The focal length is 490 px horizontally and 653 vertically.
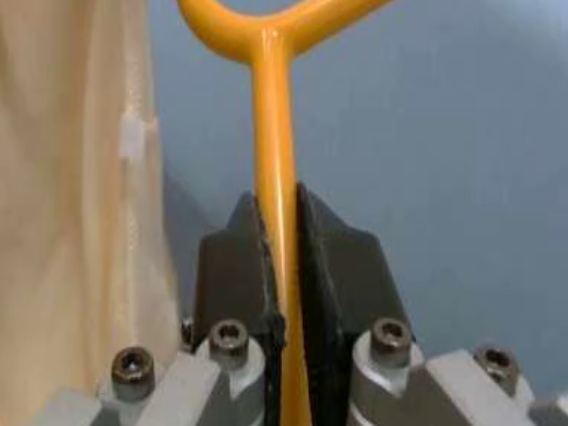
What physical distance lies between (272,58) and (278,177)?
2.8 centimetres

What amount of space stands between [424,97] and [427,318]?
185 millimetres

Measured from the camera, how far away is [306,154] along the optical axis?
1.971 ft

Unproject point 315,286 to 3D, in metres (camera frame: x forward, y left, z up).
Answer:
(0.109, -0.007, -0.012)

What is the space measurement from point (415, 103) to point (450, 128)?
4.1 cm

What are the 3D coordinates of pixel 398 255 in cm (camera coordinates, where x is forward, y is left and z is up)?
(57.0, -13.0, -3.7)

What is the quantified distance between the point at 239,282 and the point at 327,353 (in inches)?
0.85

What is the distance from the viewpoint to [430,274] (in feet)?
1.832

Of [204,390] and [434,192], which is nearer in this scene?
[204,390]

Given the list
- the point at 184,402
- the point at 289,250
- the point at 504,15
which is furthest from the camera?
the point at 504,15

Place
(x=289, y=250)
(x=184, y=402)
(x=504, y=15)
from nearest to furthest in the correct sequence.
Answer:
(x=184, y=402) → (x=289, y=250) → (x=504, y=15)

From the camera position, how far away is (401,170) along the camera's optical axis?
55.2cm

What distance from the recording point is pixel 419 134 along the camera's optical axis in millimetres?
536

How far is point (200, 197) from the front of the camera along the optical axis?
0.691 metres

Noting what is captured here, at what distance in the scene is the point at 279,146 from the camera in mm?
136

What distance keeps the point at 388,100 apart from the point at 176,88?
295 mm

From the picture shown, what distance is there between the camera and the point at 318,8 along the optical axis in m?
0.146

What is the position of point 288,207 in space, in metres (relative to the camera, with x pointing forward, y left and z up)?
(0.131, -0.001, 0.001)

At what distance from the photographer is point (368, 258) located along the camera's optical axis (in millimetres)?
111

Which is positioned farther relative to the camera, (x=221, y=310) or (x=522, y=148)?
(x=522, y=148)

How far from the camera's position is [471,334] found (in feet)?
1.793

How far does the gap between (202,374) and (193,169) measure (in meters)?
0.626
